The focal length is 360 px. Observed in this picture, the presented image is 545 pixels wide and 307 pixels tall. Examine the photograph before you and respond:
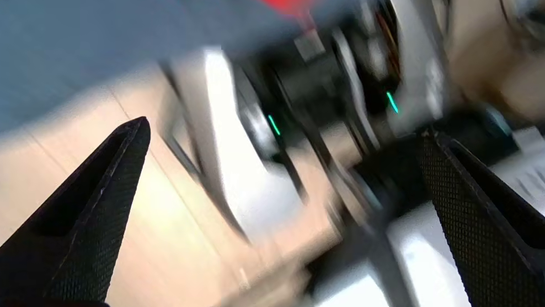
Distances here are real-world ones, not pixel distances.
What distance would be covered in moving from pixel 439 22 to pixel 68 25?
2.341 feet

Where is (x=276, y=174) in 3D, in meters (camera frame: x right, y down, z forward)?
(0.007, 0.043, 0.764)

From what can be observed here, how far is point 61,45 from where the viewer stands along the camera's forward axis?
0.534 ft

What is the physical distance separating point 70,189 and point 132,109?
0.821m

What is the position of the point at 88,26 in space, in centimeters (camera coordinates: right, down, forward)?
(-8.5, -5.8, 16.2)

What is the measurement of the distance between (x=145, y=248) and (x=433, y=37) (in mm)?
970

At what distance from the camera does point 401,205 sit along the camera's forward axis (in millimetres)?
336

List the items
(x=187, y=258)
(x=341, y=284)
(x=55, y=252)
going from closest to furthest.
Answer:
1. (x=55, y=252)
2. (x=341, y=284)
3. (x=187, y=258)

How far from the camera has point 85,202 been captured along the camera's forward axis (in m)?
0.088

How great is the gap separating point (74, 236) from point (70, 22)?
122 millimetres

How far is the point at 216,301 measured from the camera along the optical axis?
55.62 inches

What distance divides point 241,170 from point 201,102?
17.4cm

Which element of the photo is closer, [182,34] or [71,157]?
[182,34]

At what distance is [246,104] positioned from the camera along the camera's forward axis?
66.6 centimetres

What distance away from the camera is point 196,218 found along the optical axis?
1123 mm

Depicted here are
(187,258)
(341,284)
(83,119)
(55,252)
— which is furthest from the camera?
(187,258)

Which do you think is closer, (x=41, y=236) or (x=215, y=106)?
(x=41, y=236)

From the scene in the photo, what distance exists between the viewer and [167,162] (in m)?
0.966

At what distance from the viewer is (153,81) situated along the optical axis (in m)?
0.829

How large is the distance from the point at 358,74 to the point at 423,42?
0.134 meters

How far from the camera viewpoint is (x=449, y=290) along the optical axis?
0.316 m

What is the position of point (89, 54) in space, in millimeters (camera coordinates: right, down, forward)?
(-90, -49, 173)

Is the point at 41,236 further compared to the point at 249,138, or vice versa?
the point at 249,138
